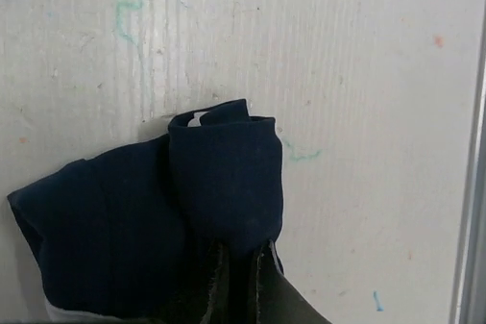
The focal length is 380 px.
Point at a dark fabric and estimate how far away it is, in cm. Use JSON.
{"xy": [114, 226], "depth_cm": 12.1}
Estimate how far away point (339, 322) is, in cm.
20.3
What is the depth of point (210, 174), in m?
0.122
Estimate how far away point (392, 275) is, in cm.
22.4
